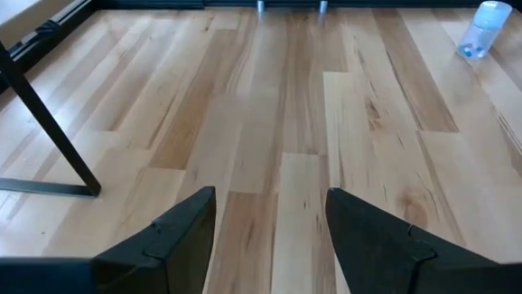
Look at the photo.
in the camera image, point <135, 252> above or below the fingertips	below
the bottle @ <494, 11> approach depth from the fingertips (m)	0.278
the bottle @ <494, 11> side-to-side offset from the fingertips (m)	right: 0.274
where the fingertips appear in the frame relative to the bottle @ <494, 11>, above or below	below
